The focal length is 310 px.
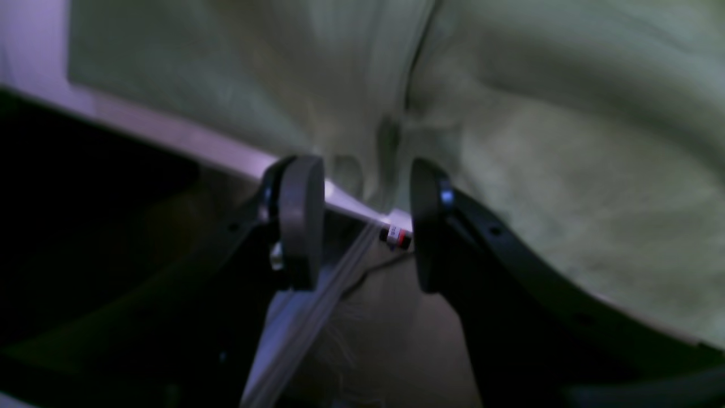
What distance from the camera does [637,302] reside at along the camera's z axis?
158mm

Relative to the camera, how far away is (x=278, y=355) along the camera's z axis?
0.647 feet

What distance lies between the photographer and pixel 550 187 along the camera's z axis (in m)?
0.148

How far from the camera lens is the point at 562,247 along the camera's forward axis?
15.8 centimetres

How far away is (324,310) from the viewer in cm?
25.8

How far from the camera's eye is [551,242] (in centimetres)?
15.7

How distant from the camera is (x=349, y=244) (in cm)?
27.8
